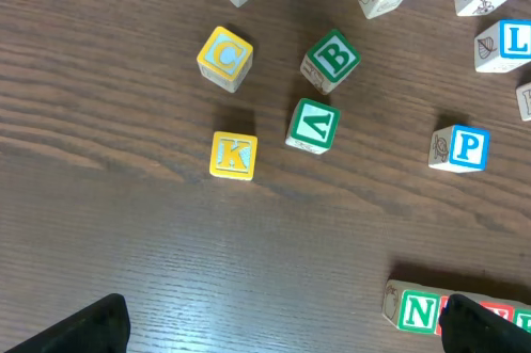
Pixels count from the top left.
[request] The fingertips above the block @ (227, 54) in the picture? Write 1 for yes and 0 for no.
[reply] 0.
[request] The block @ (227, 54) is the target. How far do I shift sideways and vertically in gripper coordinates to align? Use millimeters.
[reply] Move the gripper 38mm to the left and 52mm up.
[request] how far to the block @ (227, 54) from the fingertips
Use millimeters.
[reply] approx 198mm
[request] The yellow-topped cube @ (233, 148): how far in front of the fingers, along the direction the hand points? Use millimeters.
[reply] Roughly 158mm ahead of the tips.
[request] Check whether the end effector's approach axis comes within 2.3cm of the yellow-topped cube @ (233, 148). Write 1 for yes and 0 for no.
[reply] 0
